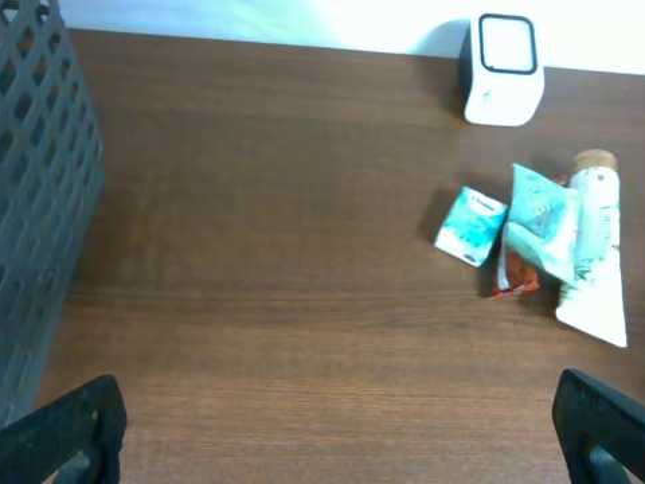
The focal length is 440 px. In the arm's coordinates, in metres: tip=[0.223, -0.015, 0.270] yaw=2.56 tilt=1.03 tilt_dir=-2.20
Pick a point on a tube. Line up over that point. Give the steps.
Tube: pixel (590, 309)
Going straight down, the gripper lands: below the image
Gap right in the image ≈ 0.256 m
Gap up in the image ≈ 0.146 m
Image right, in the arm's axes = (cos(yaw), sin(yaw)) = (cos(2.56), sin(2.56)) = (-0.836, 0.549)
Image up, in the arm's axes = (-sin(yaw), cos(yaw)) = (-0.549, -0.836)
Move = gap right × image right + gap up × image up = 0.256 × (-0.836, 0.549) + 0.146 × (-0.549, -0.836) = (-0.294, 0.018) m
New position = tip + move = (0.223, -0.015) + (-0.294, 0.018) = (-0.071, 0.003) m
Distance to move = √((-0.294)² + 0.018²) = 0.295 m
Lined up to begin with (within 0.02 m)? 0.295 ≥ 0.02, so no
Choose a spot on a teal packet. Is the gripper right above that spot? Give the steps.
Teal packet: pixel (468, 233)
Going straight down, the gripper lands: below the image
Gap right in the image ≈ 0.151 m
Gap up in the image ≈ 0.225 m
Image right, in the arm's axes = (cos(yaw), sin(yaw)) = (cos(2.56), sin(2.56)) = (-0.836, 0.549)
Image up, in the arm's axes = (-sin(yaw), cos(yaw)) = (-0.549, -0.836)
Move = gap right × image right + gap up × image up = 0.151 × (-0.836, 0.549) + 0.225 × (-0.549, -0.836) = (-0.250, -0.105) m
New position = tip + move = (0.223, -0.015) + (-0.250, -0.105) = (-0.027, -0.120) m
Distance to move = √((-0.250)² + (-0.105)²) = 0.271 m
Lined up (within 0.02 m)? 0.271 ≥ 0.02, so no
